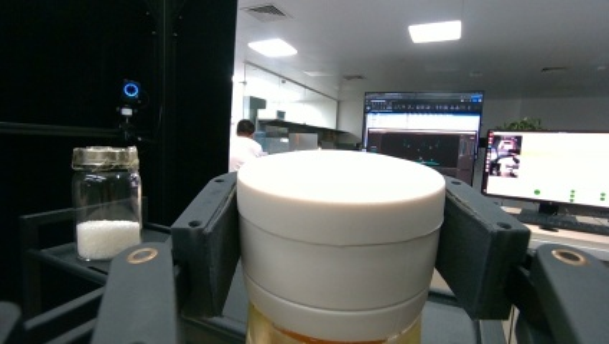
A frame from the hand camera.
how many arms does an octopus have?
an octopus has eight arms.

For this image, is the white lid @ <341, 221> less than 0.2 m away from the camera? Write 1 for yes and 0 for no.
1

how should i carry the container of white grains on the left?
gently and upright, since it looks like glass

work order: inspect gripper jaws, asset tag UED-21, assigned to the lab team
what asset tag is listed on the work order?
the asset tag is UED-21.

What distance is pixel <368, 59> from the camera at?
4.50 m

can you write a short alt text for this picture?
a gripper holds a white-capped jar in a room with screens and a person in the background.

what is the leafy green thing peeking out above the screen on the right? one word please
plant

